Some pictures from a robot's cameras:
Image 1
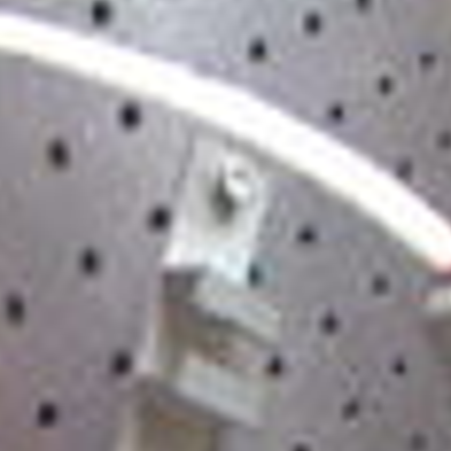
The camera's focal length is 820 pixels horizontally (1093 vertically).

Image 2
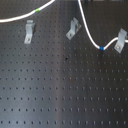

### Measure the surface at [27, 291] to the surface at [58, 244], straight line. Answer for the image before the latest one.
14 millimetres.

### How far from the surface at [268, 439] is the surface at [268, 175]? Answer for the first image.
65 millimetres.

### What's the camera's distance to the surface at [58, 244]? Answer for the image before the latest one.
231 millimetres.

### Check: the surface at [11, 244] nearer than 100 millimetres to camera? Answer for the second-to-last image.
No.

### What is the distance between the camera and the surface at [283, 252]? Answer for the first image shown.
271 millimetres.

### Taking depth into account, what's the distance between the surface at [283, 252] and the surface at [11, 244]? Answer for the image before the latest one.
92 millimetres.

